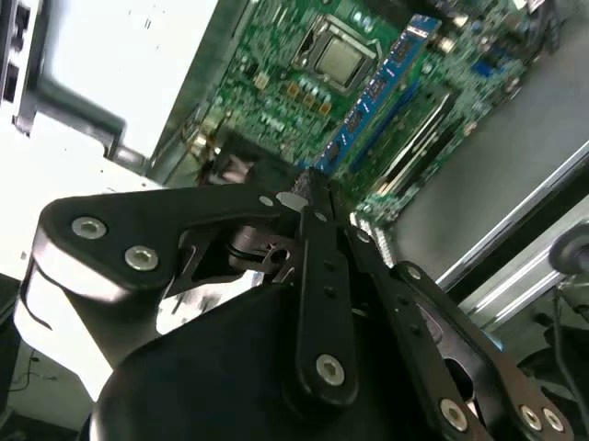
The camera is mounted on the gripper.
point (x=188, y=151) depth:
30.7 cm.
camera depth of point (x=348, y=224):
13.4 cm.
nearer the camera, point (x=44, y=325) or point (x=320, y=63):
Point (x=44, y=325).
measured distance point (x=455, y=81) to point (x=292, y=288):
33.6 cm.
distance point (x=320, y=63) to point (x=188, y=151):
14.8 cm.
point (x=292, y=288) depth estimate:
9.2 cm.
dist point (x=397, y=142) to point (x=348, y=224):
21.5 cm.
